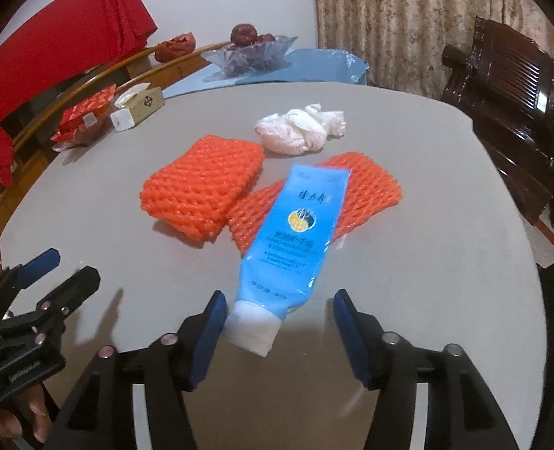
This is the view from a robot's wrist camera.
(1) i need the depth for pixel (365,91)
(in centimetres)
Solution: around 34.0 cm
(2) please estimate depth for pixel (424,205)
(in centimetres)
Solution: around 16.5 cm
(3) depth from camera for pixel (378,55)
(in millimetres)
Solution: around 1510 mm
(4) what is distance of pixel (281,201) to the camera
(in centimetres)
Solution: around 15.6 cm
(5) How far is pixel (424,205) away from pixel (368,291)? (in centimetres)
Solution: around 9.6 cm
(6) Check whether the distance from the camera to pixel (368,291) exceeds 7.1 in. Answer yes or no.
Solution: no
